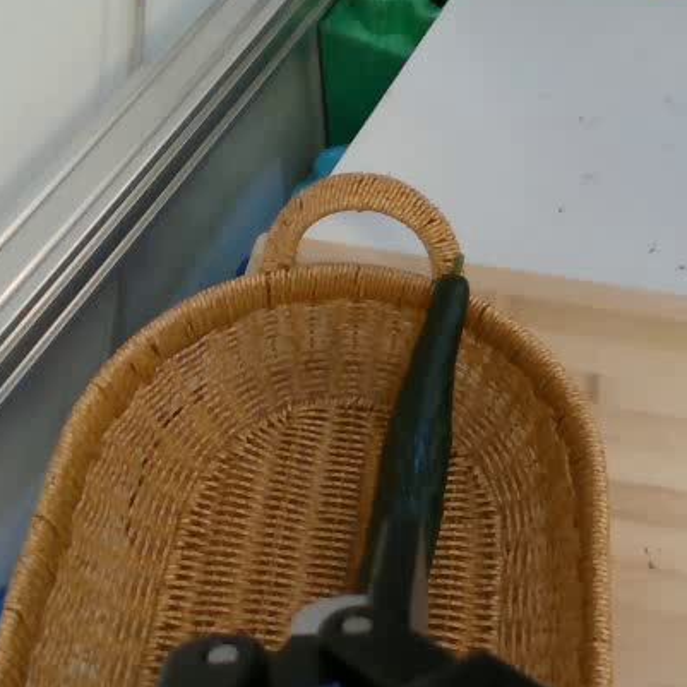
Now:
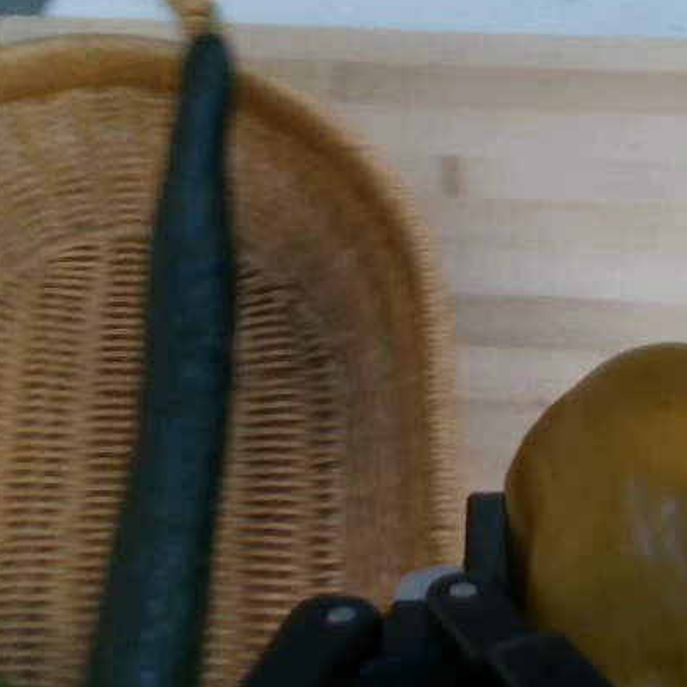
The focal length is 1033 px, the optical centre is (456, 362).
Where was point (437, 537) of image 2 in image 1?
[597, 646]
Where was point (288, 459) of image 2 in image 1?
[458, 585]
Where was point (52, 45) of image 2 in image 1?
[333, 267]
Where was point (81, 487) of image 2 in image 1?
[302, 588]
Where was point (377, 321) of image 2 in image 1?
[539, 489]
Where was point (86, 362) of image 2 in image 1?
[313, 495]
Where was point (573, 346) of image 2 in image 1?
[678, 528]
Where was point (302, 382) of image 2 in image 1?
[472, 529]
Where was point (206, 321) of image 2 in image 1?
[430, 472]
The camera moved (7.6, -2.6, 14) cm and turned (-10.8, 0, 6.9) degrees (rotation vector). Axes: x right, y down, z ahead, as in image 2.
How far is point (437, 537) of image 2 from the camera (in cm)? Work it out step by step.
In image 1: (597, 646)
Lens distortion: small
Corrected for the turn = (597, 646) rotated by (10.8, 0, -6.9) degrees = (613, 427)
Shift in x = 613 - 437 = 176 px
Pixels from centre = 613 - 456 = 157 px
Depth = (focal length * move right - pixels from centre * move ahead) / shift = (1033 * 7.6 - 157 * 14) / 176 = (7850.8 - 2198) / 176 = 5652.8 / 176 = 32.1 cm
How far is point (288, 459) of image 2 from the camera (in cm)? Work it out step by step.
In image 1: (458, 585)
Lens distortion: small
Corrected for the turn = (458, 585) rotated by (10.8, 0, -6.9) degrees = (473, 386)
Shift in x = 473 - 288 = 185 px
Pixels from centre = 473 - 456 = 17 px
Depth = (focal length * move right - pixels from centre * move ahead) / shift = (1033 * 7.6 - 17 * 14) / 185 = (7850.8 - 238) / 185 = 7612.8 / 185 = 41.2 cm
